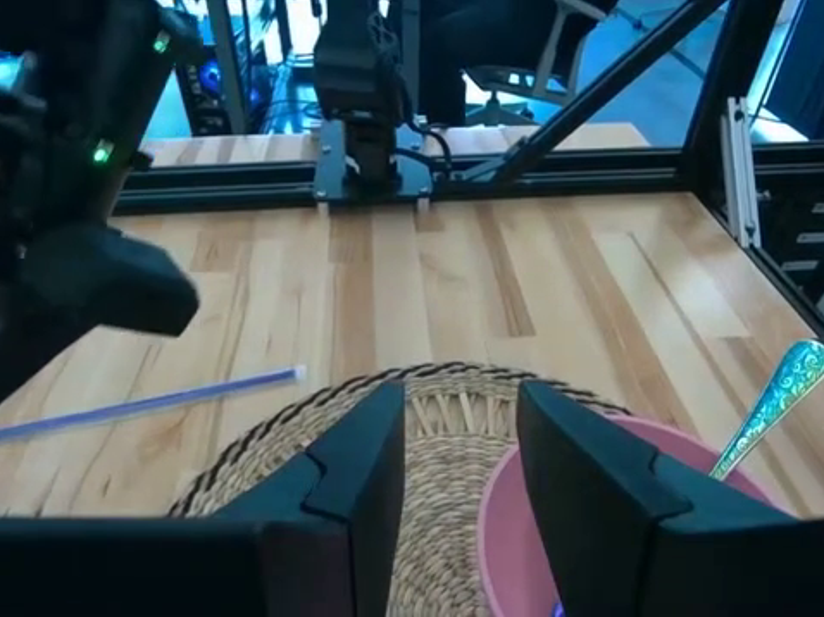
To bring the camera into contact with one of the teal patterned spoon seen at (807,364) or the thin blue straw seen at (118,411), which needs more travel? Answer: the thin blue straw
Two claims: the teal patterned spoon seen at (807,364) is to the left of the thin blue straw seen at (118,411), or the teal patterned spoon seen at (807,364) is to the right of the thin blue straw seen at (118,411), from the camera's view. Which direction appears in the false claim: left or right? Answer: left
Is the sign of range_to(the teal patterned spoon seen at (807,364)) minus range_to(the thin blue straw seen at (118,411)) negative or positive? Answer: negative
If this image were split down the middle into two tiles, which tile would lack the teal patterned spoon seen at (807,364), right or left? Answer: left
